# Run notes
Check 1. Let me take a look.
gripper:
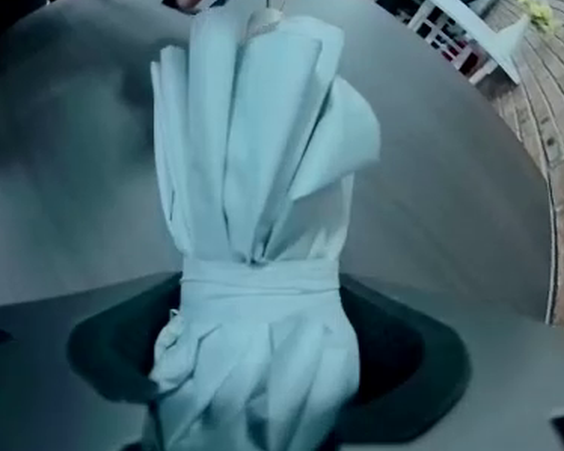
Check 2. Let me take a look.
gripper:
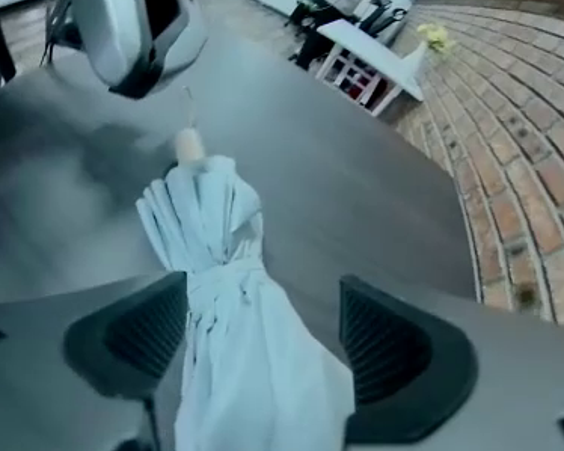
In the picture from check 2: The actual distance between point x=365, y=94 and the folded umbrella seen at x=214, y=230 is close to 1167 millimeters.
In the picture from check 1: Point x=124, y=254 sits 128 millimeters from the camera.
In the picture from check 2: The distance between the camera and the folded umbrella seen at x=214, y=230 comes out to 185 millimeters.
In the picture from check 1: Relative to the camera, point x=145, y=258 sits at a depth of 131 millimeters.
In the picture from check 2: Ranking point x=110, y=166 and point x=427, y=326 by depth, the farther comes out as point x=110, y=166.
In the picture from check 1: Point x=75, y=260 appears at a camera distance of 117 millimeters.
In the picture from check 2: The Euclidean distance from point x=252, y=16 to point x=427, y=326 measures 3888 millimeters.
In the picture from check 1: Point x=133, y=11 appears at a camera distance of 156 millimeters.
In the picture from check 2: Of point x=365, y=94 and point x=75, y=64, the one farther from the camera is point x=365, y=94.
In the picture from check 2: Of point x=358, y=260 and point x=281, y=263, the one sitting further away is point x=358, y=260.
